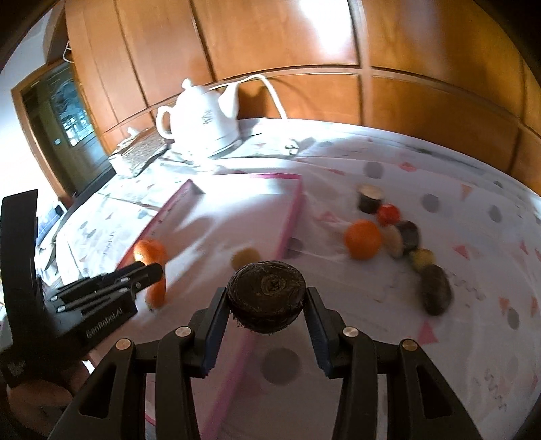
1. How wide does the hand have to open to take the dark round fruit at (x=265, y=292)?
Options: 0.04 meters | 0.11 meters | 0.06 meters | 0.02 meters
0.04 meters
2. Guess how far the dark round fruit at (x=265, y=292) is from the lens.
Options: 0.10 meters | 0.15 meters
0.10 meters
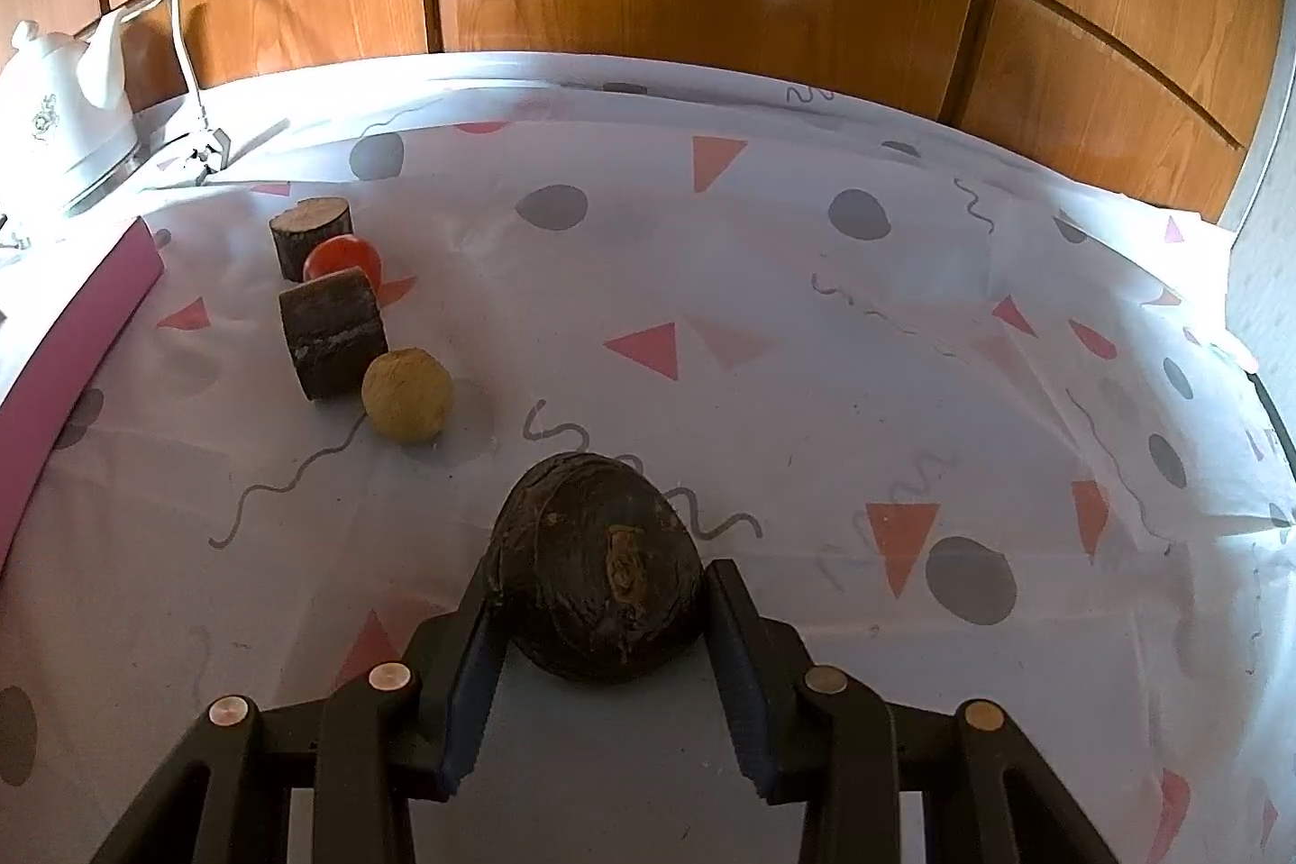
3. How wide does the hand have to open to take the dark brown avocado-like fruit at (x=596, y=570)?
Options: 0.07 meters | 0.02 meters | 0.04 meters
0.04 meters
4. Guess how far the small yellow fruit at (x=405, y=384) is from the lens.
Options: 0.07 meters | 0.14 meters
0.14 meters
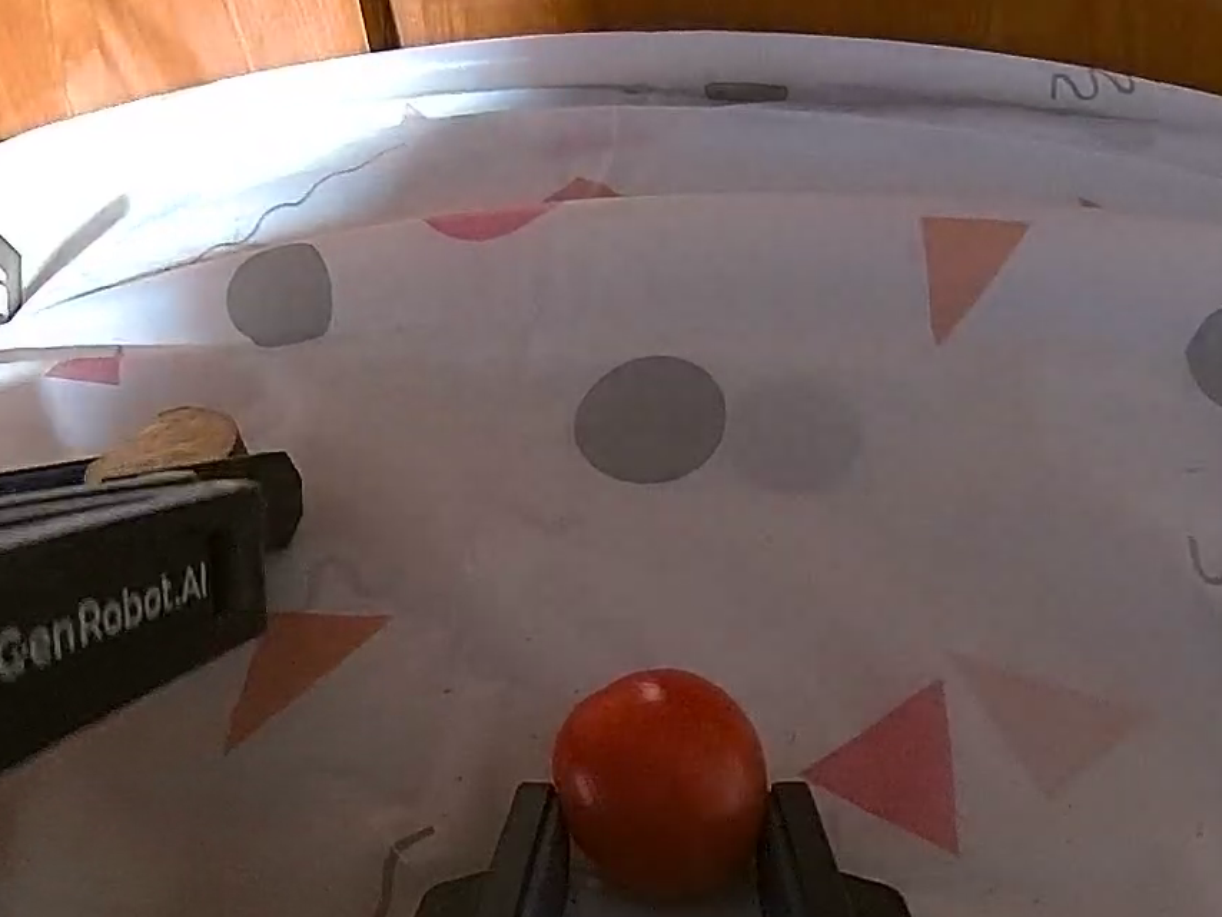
5. How wide does the hand have to open to take the red tomato?
Options: 0.03 meters | 0.01 meters | 0.05 meters
0.03 meters
6. Guess how far the red tomato is from the lens.
Options: 0.23 meters | 0.11 meters
0.11 meters
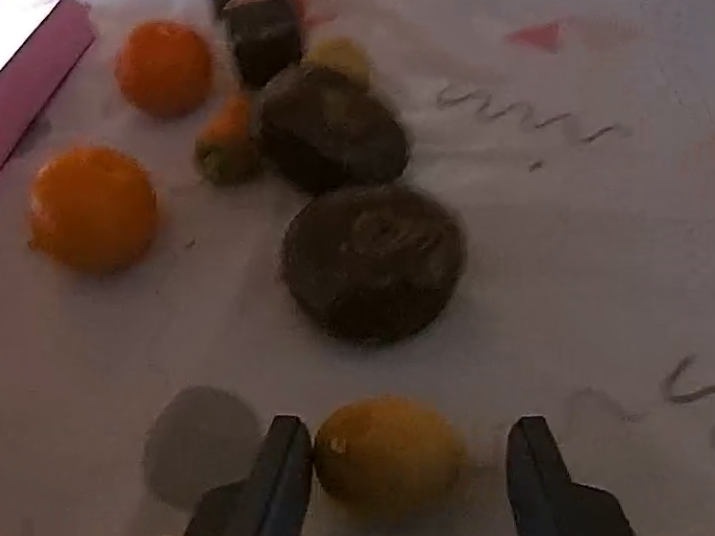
7. How wide does the hand have to open to take the small yellow fruit at (x=389, y=454)?
Options: 0.05 meters | 0.03 meters | 0.01 meters
0.03 meters
8. Guess how far the small yellow fruit at (x=389, y=454) is from the lens.
Options: 0.05 meters | 0.24 meters | 0.11 meters
0.11 meters
